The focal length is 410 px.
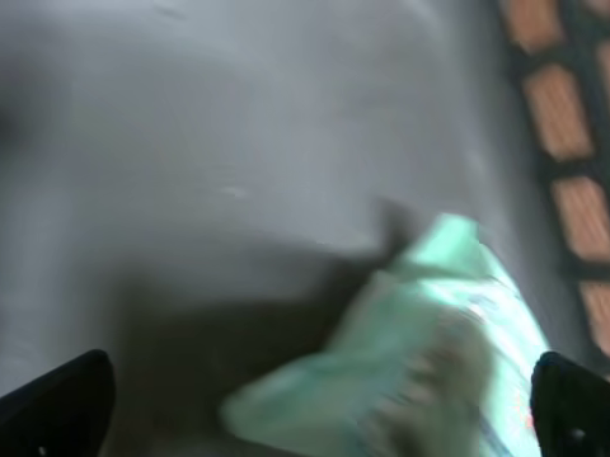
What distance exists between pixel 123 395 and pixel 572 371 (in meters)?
0.131

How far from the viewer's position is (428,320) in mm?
137

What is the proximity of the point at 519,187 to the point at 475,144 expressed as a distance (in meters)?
0.032

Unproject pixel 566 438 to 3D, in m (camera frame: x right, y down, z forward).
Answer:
(0.050, 0.040, 0.076)

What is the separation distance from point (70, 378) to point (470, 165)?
176 mm

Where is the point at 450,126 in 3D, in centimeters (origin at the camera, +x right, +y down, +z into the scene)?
(6.8, -4.8, 19.0)

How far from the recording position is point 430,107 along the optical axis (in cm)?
18.8

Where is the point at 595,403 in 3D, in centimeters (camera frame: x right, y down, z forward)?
(5.1, 3.1, 7.0)

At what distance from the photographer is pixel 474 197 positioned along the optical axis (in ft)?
0.625

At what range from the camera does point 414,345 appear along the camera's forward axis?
5.30 inches

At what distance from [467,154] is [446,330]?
0.094 meters

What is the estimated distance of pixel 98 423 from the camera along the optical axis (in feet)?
0.298

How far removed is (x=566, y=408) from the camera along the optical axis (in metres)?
0.075

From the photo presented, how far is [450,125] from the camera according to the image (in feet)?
0.625

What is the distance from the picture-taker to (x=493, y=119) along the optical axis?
198 mm

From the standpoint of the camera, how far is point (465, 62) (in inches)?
7.74
